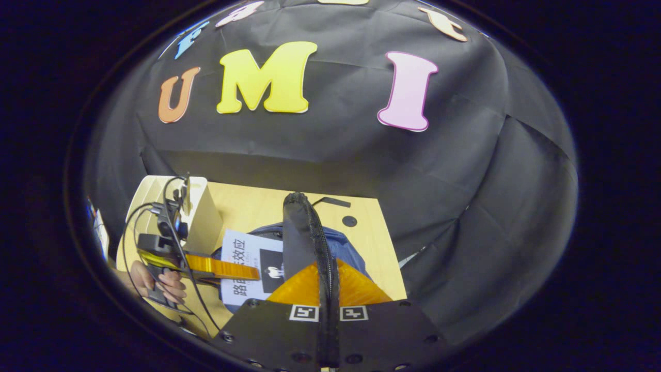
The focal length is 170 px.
the surface at column 247, row 119 depth (from camera) (inches):
18.8
farther item, the surface at column 233, row 191 vs the surface at column 367, row 267:
surface at column 233, row 191
measured distance the surface at column 340, row 226 to the white bookshelf @ column 199, row 217 (inches):
18.0
distance the surface at column 313, row 128 to the surface at column 233, row 191 (inches):
18.2
the white bookshelf @ column 199, row 217 z-depth (inches):
14.3
camera depth of the surface at column 313, row 128 (inches):
19.2
the surface at column 340, row 226 z distance from camera (inches):
23.2
